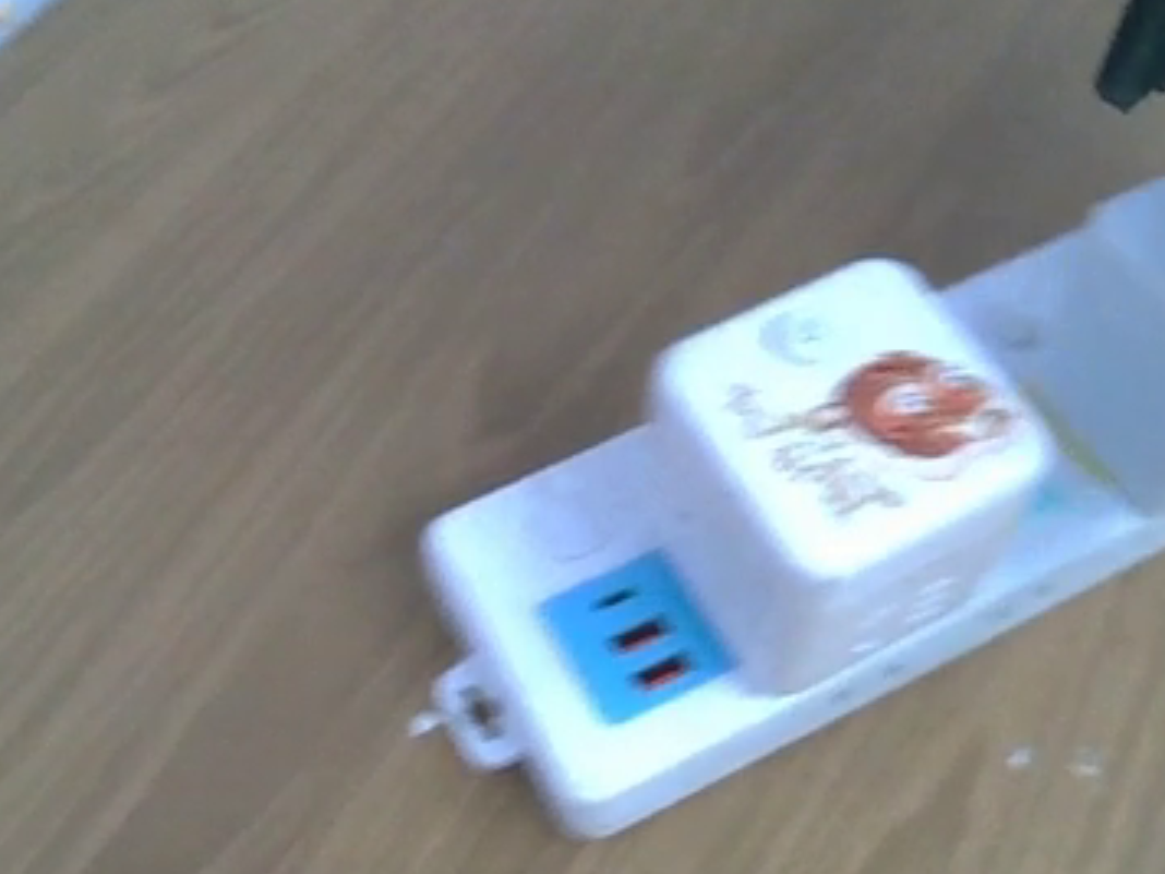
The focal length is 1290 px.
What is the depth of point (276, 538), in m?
0.33
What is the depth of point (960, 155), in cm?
38.3
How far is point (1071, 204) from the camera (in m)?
0.37
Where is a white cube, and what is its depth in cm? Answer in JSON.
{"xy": [852, 463], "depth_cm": 22.6}
